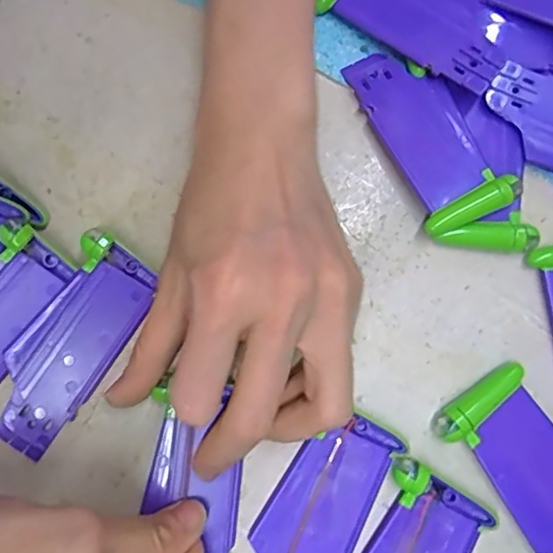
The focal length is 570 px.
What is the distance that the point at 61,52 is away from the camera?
0.851 ft

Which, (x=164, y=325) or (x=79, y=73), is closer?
(x=164, y=325)

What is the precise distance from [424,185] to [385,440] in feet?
0.355

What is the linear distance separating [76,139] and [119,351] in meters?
0.099

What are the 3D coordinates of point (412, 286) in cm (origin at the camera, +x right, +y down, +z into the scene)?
(5.9, 0.4, 25.5)

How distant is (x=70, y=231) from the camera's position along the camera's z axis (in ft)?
0.823

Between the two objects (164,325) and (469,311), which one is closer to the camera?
(164,325)

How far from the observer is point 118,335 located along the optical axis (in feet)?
0.792

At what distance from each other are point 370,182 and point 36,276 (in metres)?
0.152

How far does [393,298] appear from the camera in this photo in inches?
9.97

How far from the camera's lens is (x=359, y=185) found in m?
0.259

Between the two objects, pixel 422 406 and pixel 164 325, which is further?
pixel 422 406

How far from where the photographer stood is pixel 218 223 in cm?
20.1

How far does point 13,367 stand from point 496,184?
0.217m

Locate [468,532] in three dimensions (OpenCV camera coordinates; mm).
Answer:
(75, 100, 237)

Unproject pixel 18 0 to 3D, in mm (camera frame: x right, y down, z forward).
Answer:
(-124, -133, 261)

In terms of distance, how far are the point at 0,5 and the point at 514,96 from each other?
243mm

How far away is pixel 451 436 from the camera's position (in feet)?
0.785

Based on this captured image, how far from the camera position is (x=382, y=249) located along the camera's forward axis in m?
0.256

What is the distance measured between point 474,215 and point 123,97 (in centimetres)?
16.7

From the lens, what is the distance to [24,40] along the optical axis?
0.848 ft
